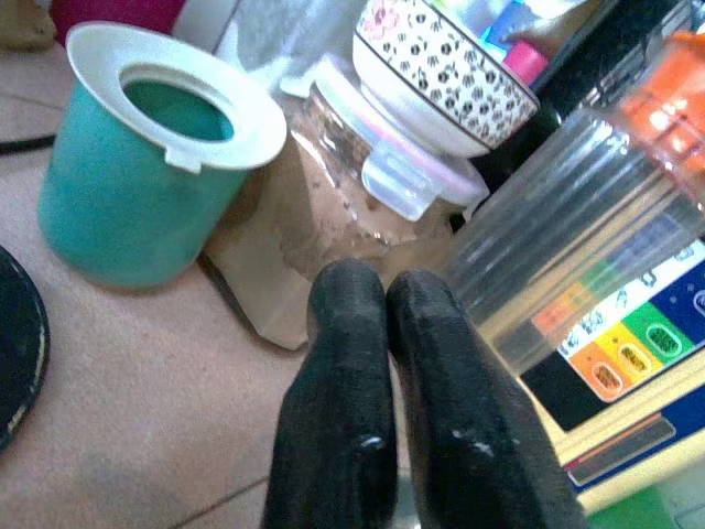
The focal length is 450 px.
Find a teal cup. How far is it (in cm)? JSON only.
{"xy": [127, 193], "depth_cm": 18.2}
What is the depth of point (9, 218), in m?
0.210
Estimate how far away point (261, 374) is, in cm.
24.3
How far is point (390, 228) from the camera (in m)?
0.213
